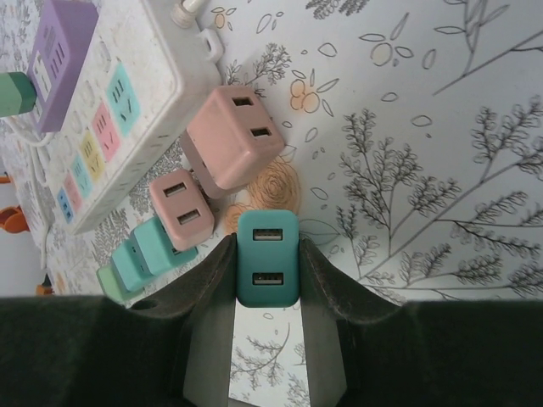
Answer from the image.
Which of the white socket strip or the teal plug could be slid right, as the camera sees it, without getting any closer to the other?

the teal plug

If the image were displayed upside down on a monitor, which of the white socket strip or the teal plug would a viewer see further up the screen?

the teal plug

Taking horizontal pixel position as a number rising toward the right, does the white socket strip score lower than the teal plug?

yes

A time-of-flight sensor at the camera times light round trips. Which gives the shorter round trip: the teal plug or the white socket strip?

the teal plug

Would an on-camera flash light the teal plug more strongly than the white socket strip?

yes

